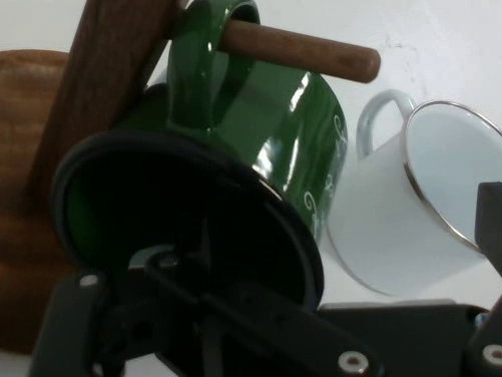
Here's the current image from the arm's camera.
By my estimate, the white mug at pixel (440, 187) is 34.5 cm from the camera.
The real-world length of the peg at pixel (305, 54) comes to approximately 4.3 cm.
Taking depth into account, the white mug at pixel (440, 187) and the peg at pixel (305, 54) are 21.1 cm apart.
